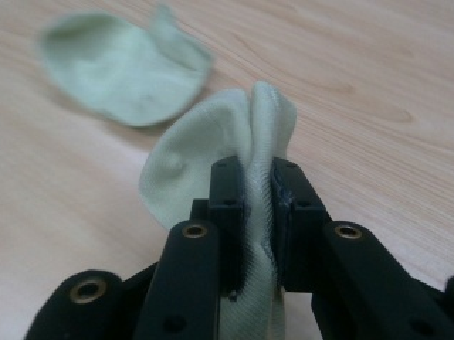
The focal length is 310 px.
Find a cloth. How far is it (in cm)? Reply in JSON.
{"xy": [131, 71], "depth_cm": 19.6}
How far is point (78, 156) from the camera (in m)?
0.176
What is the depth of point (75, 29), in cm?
19.9
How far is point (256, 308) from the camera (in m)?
0.080
